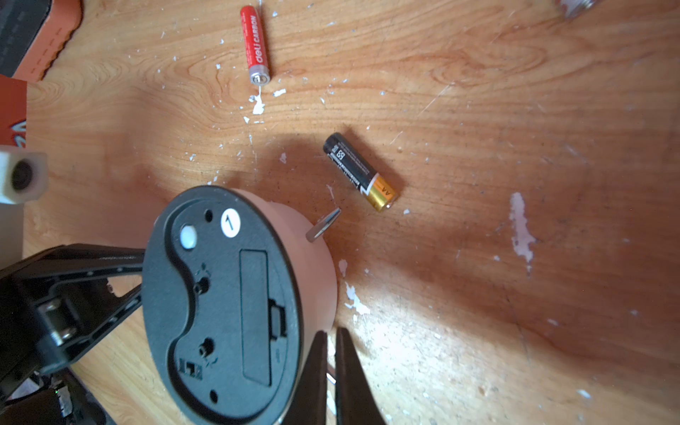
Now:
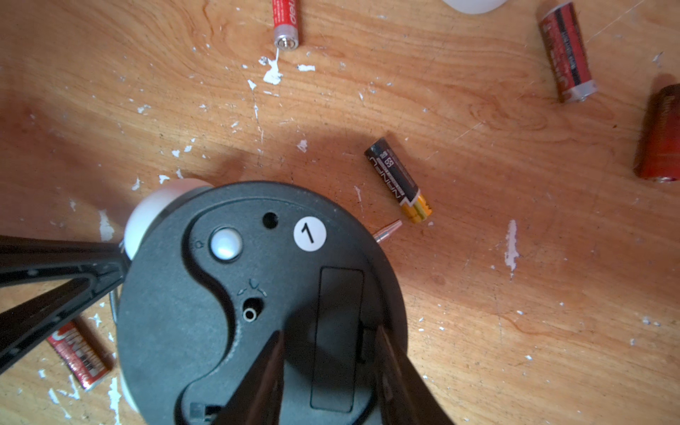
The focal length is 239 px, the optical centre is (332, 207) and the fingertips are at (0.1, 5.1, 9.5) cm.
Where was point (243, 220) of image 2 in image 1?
[195, 217]
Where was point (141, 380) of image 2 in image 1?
[152, 335]
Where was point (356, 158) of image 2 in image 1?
[324, 158]
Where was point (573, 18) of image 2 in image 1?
out of view
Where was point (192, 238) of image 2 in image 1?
[172, 235]
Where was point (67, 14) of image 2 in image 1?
[158, 110]
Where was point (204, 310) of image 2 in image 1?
[177, 286]
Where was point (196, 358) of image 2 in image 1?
[175, 321]
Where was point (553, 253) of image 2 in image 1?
[598, 233]
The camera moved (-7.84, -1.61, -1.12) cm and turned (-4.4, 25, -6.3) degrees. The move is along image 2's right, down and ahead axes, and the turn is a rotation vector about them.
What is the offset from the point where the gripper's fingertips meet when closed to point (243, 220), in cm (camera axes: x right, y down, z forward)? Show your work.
Match in image 1: (195, 217)
Lens distortion: small
Without the rotation = (195, 217) rotated by (4.4, -25, 6.3) degrees = (-7, 168)
Parallax in x = -7 - 243 = -250 px
Pixels from centre = -7 - 332 = -339 px
Depth = (focal length * move right - pixels from centre * move ahead) / parallax = (239 * (-7.84) - (-339) * (-1.12)) / (-250) = (-1873.76 - 379.68) / (-250) = -2253.44 / (-250) = 9.0 cm
Right of the camera = (x - centre x) * depth / focal length = (243 - 332) * 9.0 / 239 = -3.4 cm
Down from the camera = (y - centre y) * depth / focal length = (220 - 207) * 9.0 / 239 = 0.5 cm
Offset = (right, down, depth) - fingertips = (-3.4, 0.5, 9.0) - (0.1, 5.1, 9.5) = (-3.5, -4.6, -0.5) cm
Between the fingers? no
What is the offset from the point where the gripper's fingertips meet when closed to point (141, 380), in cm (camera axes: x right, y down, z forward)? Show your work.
Match in image 1: (152, 335)
Lens distortion: small
Without the rotation = (152, 335) rotated by (4.4, -25, 6.3) degrees = (-123, 350)
Parallax in x = -123 - 141 = -264 px
Pixels from centre = -123 - 332 = -455 px
Depth = (focal length * move right - pixels from centre * move ahead) / parallax = (239 * (-7.84) - (-455) * (-1.12)) / (-264) = (-1873.76 - 509.6) / (-264) = -2383.36 / (-264) = 9.0 cm
Right of the camera ≈ -7.3 cm
Down from the camera ≈ 6.1 cm
Offset = (right, down, depth) - fingertips = (-7.3, 6.1, 9.0) - (0.1, 5.1, 9.5) = (-7.4, 1.0, -0.5) cm
Between the fingers? no
